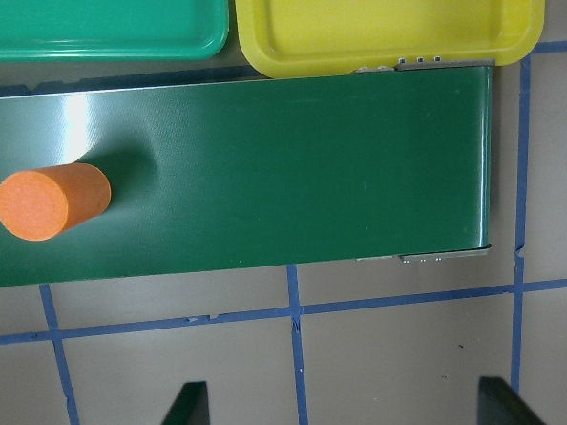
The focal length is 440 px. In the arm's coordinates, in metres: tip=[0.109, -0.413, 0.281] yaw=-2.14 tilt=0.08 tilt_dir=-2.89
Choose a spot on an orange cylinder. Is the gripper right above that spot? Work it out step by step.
Orange cylinder: at (45, 201)
Going straight down, the gripper lands at: (308, 259)
Gap right in the picture ≈ -0.168 m
Gap up in the picture ≈ 0.061 m
Picture right, in the arm's axes = (cos(yaw), sin(yaw)) = (cos(-2.14), sin(-2.14)) = (-0.539, -0.842)
Picture up, in the arm's axes = (-sin(yaw), cos(yaw)) = (0.842, -0.539)
Move = gap right · picture right + gap up · picture up = -0.168 · (-0.539, -0.842) + 0.061 · (0.842, -0.539) = (0.142, 0.109) m
Goal = tip + move = (0.109, -0.413) + (0.142, 0.109) = (0.251, -0.304) m
Distance to move = √(0.142² + 0.109²) = 0.179 m
Lined up (within 0.02 m)? 0.179 ≥ 0.02, so no
